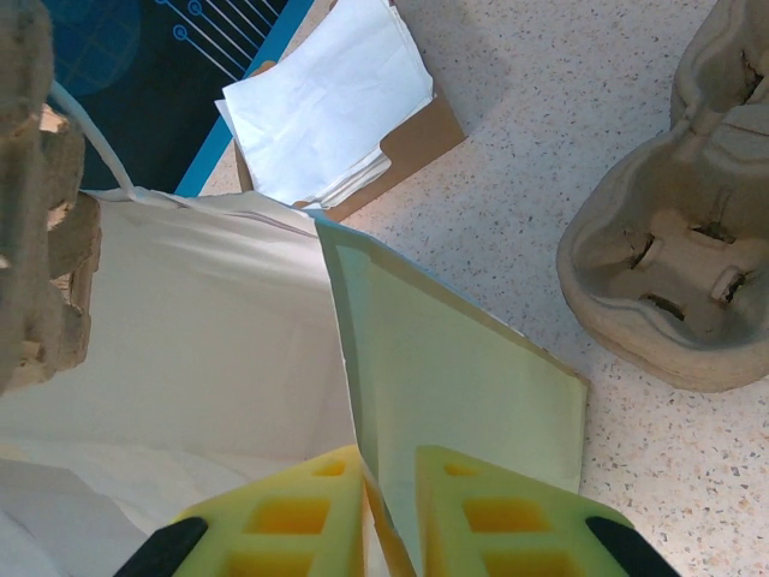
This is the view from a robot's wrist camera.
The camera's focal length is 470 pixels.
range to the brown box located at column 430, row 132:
0.395 meters
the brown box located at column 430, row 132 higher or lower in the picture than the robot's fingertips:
Higher
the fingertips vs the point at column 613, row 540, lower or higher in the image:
Higher
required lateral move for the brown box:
Right
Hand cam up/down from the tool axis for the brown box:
Up
